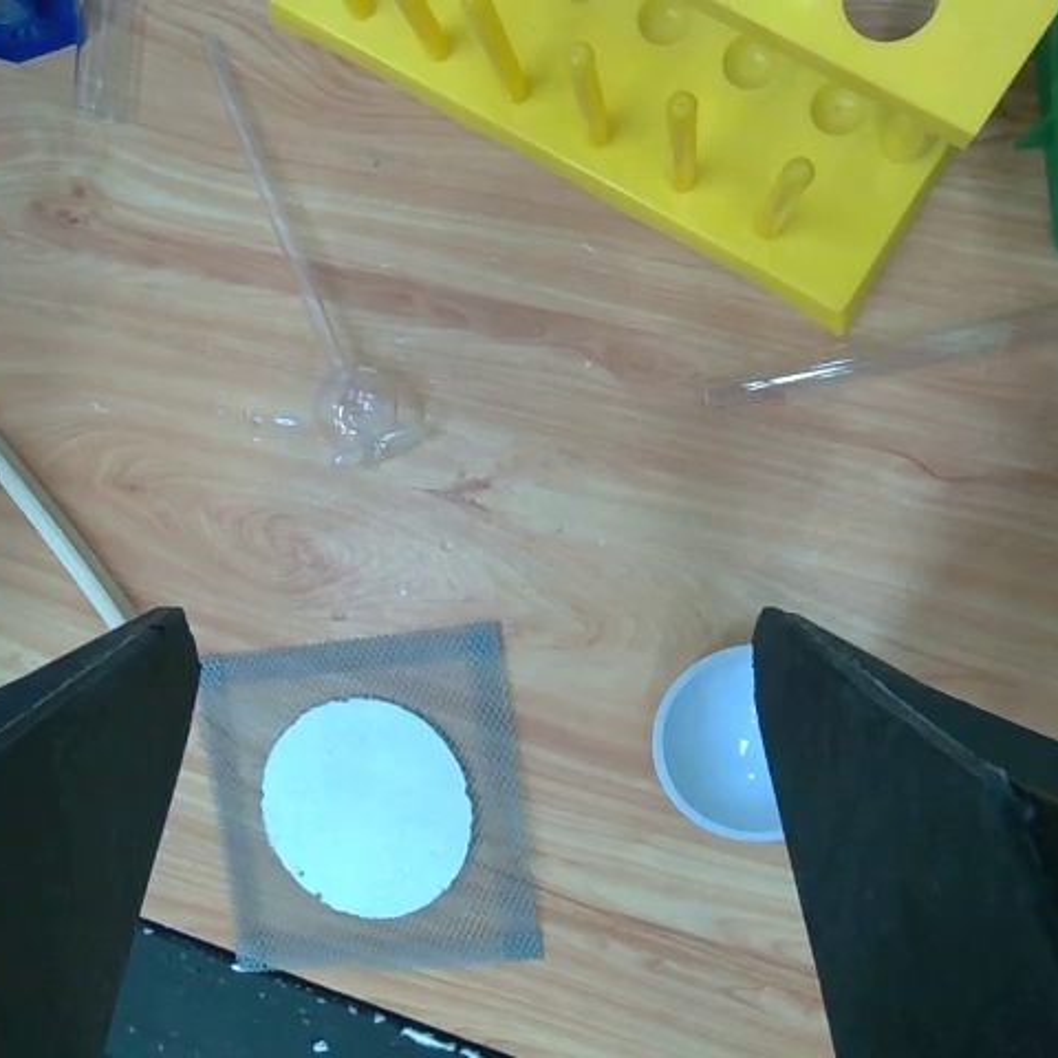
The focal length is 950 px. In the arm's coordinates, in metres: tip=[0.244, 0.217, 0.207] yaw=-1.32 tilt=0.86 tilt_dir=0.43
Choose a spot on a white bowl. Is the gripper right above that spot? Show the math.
White bowl: pixel (710, 746)
Going straight down, the gripper lands at: (579, 556)
Gap right in the image ≈ 0.046 m
Gap up in the image ≈ -0.063 m
Image right, in the arm's axes = (cos(yaw), sin(yaw)) = (cos(-1.32), sin(-1.32)) = (0.248, -0.969)
Image up, in the arm's axes = (-sin(yaw), cos(yaw)) = (0.969, 0.248)
Move = gap right · image right + gap up · image up = 0.046 · (0.248, -0.969) + (-0.063) · (0.969, 0.248) = (-0.050, -0.060) m
New position = tip + move = (0.244, 0.217) + (-0.050, -0.060) = (0.194, 0.157) m
Length of the move = √((-0.050)² + (-0.060)²) = 0.078 m
Lined up (within 0.02 m)? 0.078 ≥ 0.02, so no
